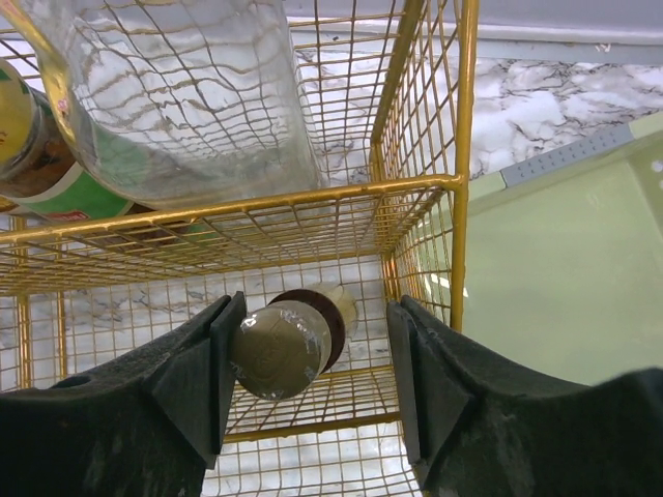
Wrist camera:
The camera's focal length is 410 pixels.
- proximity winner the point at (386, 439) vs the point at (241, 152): the point at (241, 152)
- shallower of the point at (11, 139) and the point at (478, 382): the point at (478, 382)
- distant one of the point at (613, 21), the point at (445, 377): the point at (613, 21)
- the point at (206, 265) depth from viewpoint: 11.5 inches
